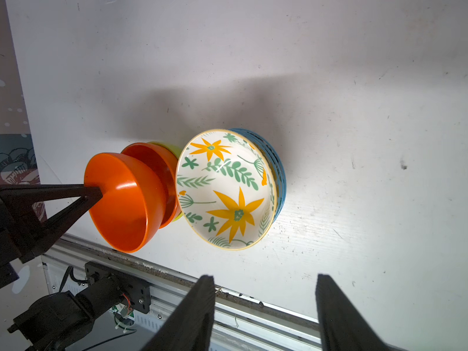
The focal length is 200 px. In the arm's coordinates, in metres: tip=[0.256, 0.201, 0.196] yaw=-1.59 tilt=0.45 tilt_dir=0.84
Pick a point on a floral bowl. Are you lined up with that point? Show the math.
Floral bowl: at (225, 188)
Going straight down, the gripper lands at: (311, 190)
Offset right in the image ≈ -0.105 m
Offset up in the image ≈ 0.005 m
Image right, in the arm's axes = (cos(yaw), sin(yaw)) = (cos(-1.59), sin(-1.59)) = (-0.019, -1.000)
Image up, in the arm's axes = (-sin(yaw), cos(yaw)) = (1.000, -0.019)
Move = offset right * image right + offset up * image up = -0.105 * (-0.019, -1.000) + 0.005 * (1.000, -0.019) = (0.007, 0.105) m
New position = tip + move = (0.256, 0.201) + (0.007, 0.105) = (0.263, 0.306) m
Length of the move = sqrt(0.007^2 + 0.105^2) = 0.105 m
Lined up (within 0.02 m)? 0.105 >= 0.02, so no
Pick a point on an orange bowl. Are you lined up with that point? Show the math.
Orange bowl: at (128, 213)
Going straight down, the gripper lands at: (311, 190)
Offset right in the image ≈ -0.232 m
Offset up in the image ≈ -0.030 m
Image right, in the arm's axes = (cos(yaw), sin(yaw)) = (cos(-1.59), sin(-1.59)) = (-0.019, -1.000)
Image up, in the arm's axes = (-sin(yaw), cos(yaw)) = (1.000, -0.019)
Move = offset right * image right + offset up * image up = -0.232 * (-0.019, -1.000) + (-0.030) * (1.000, -0.019) = (-0.026, 0.233) m
New position = tip + move = (0.256, 0.201) + (-0.026, 0.233) = (0.230, 0.434) m
Length of the move = sqrt((-0.026)^2 + 0.233^2) = 0.234 m
Lined up (within 0.02 m)? 0.234 >= 0.02, so no
